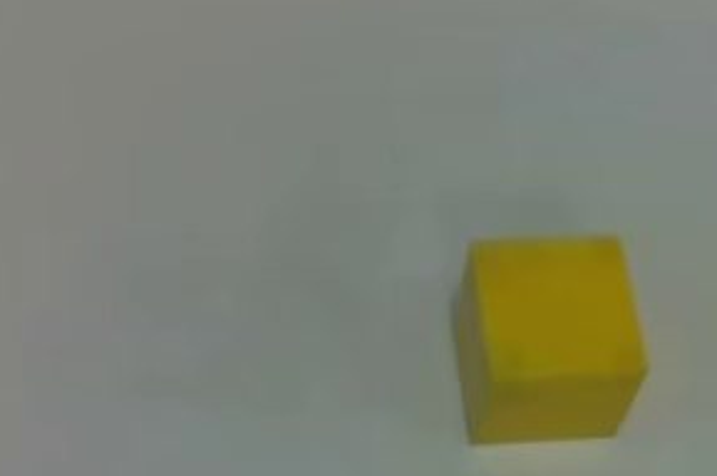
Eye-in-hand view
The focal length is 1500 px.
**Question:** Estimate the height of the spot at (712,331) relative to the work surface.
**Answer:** Its height is 0.0 cm.

